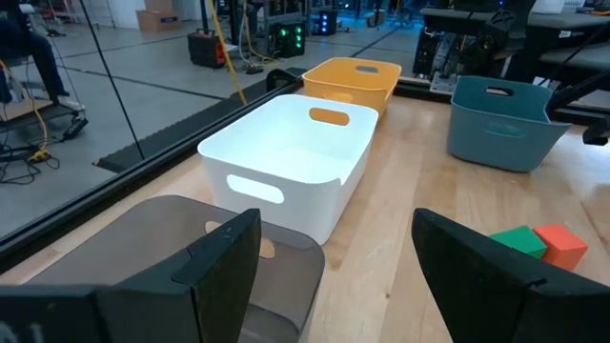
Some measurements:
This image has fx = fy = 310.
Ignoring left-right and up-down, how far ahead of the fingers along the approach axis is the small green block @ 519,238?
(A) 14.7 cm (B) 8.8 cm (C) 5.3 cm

(A) 14.7 cm

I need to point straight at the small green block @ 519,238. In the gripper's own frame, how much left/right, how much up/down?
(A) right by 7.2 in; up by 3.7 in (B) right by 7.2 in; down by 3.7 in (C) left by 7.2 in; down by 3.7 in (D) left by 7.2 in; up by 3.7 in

(B) right by 7.2 in; down by 3.7 in

